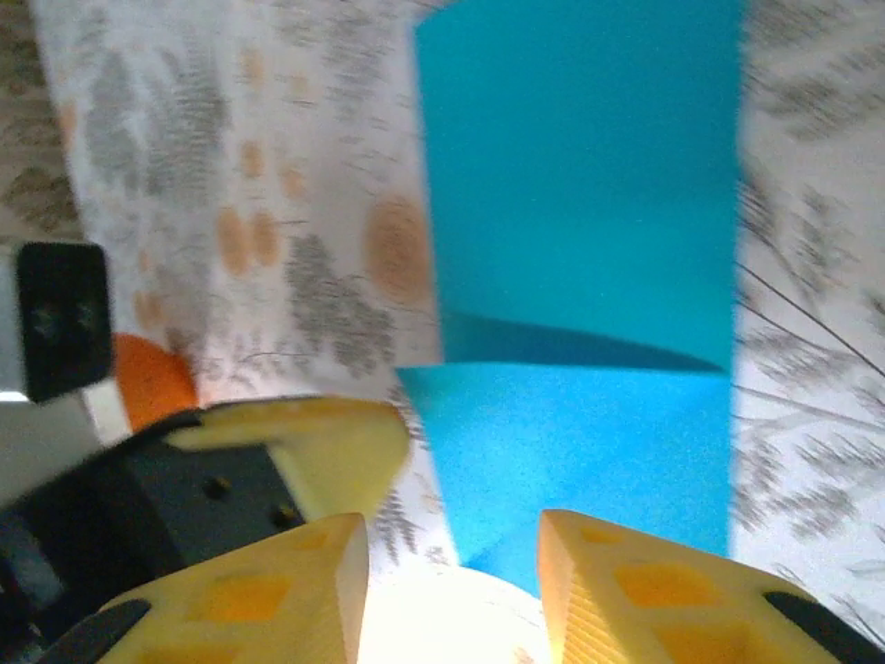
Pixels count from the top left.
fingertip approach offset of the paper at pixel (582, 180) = 3.1 inches
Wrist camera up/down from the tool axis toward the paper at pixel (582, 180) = up
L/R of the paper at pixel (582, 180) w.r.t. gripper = right
